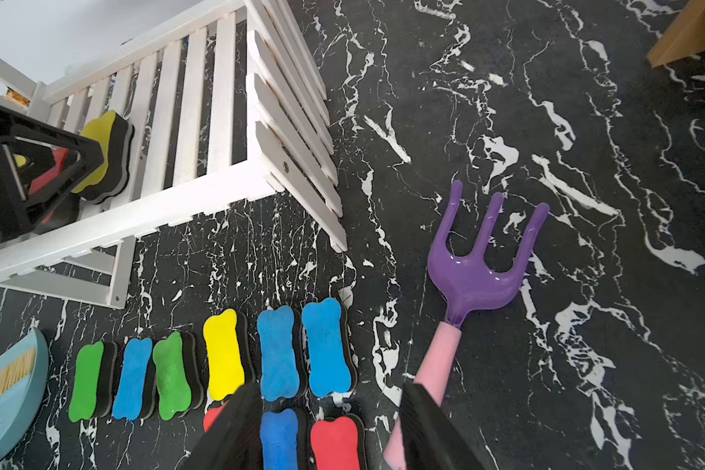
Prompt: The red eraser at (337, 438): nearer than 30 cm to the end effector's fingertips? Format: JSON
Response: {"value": true}

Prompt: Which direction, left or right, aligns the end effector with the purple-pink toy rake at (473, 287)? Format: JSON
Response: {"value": "right"}

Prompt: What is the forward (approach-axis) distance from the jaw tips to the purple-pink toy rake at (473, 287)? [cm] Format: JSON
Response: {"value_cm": 14.0}

